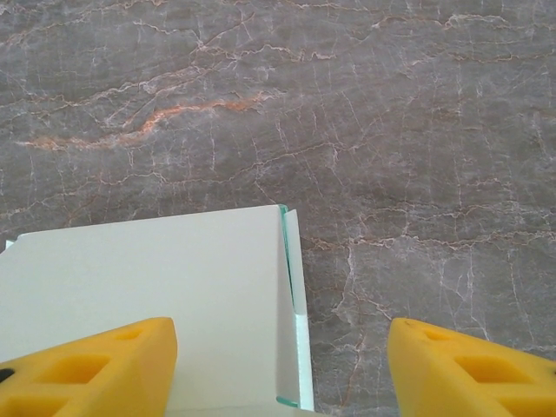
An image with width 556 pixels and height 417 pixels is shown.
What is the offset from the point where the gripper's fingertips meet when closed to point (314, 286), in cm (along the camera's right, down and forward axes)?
(2.0, 1.3, 11.0)

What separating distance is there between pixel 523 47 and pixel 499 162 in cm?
8.2

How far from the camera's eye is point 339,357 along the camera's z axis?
0.195 meters

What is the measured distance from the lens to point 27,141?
24.0cm

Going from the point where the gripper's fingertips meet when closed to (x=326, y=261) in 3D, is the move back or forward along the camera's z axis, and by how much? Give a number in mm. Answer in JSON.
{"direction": "forward", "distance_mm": 113}

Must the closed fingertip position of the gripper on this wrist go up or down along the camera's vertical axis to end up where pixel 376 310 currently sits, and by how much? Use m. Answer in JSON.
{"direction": "down", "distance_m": 0.026}

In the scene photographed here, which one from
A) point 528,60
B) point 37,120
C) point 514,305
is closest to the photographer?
point 514,305

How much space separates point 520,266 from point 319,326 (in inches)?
4.83

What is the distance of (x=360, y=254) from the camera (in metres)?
0.205

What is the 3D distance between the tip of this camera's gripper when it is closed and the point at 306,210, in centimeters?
12.5

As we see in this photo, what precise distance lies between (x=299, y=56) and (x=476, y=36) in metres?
0.120

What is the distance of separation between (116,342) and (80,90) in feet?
0.758

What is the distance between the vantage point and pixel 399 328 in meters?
0.086

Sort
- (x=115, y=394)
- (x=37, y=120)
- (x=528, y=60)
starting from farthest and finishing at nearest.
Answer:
(x=37, y=120)
(x=528, y=60)
(x=115, y=394)

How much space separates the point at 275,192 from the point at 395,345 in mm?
140

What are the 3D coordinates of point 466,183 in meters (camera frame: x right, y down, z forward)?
(0.114, -0.014, 0.208)

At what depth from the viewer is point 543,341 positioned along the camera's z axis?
18.8 cm

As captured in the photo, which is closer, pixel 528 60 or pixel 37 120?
pixel 528 60

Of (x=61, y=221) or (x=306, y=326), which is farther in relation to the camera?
(x=61, y=221)

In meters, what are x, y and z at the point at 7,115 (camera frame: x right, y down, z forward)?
(-0.200, -0.066, 0.245)

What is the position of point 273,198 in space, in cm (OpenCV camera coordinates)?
(-0.5, -0.5, 21.7)

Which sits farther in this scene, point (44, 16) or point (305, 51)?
point (44, 16)

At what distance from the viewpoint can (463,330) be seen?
0.631 feet

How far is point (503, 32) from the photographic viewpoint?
0.738 ft

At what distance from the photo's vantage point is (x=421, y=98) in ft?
0.725

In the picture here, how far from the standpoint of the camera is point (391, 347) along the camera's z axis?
0.303 feet

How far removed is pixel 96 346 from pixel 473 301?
195mm
